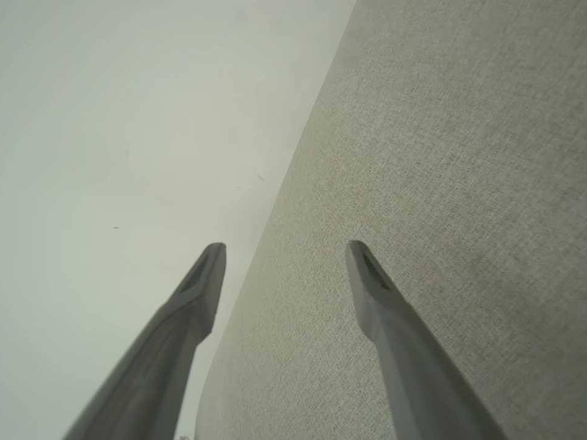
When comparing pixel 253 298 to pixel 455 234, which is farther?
pixel 253 298

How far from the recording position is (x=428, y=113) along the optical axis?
180 mm

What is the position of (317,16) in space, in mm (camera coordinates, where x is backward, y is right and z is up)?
(-503, 39, 332)

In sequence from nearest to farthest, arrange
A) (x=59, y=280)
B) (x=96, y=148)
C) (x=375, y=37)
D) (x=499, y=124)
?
(x=499, y=124) → (x=375, y=37) → (x=96, y=148) → (x=59, y=280)

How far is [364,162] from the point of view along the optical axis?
229 mm

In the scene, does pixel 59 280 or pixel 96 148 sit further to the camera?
pixel 59 280

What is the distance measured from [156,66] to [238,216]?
305 mm

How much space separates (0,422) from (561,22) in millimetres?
1468

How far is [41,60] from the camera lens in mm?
478

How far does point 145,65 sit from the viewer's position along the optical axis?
503mm

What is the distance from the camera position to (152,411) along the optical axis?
0.06m

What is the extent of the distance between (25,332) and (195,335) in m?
0.94

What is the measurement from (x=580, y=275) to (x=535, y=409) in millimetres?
51

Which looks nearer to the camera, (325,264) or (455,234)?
(455,234)

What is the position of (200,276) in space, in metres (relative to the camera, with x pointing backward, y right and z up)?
(-0.097, -0.031, -0.018)

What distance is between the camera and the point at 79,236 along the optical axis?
2.044ft

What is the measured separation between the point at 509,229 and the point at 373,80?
0.18 m

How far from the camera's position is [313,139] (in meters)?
0.34

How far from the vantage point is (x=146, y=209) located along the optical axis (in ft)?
2.02

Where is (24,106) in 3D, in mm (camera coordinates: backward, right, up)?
(-503, -455, 193)

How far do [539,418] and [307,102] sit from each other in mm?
552

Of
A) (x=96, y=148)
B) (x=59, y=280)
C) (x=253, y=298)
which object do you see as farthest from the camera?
(x=59, y=280)

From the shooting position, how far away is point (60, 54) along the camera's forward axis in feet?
1.57
